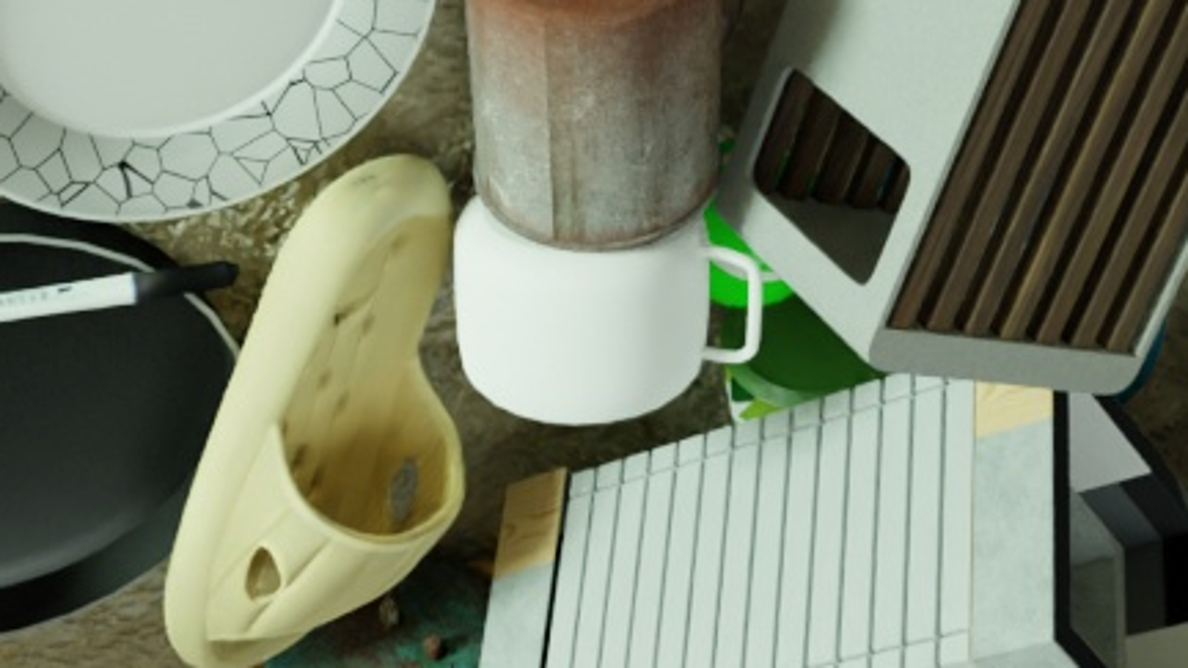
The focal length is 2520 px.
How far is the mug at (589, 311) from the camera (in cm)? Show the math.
Edge pixels: (453, 311), (764, 311)
Real span ≈ 11.5 cm
Span in pixels = 764 − 453 = 311 px
Distance from the camera = focal length × real span ÷ span in pixels = 2520 × 11.5 ÷ 311 = 93.2 cm
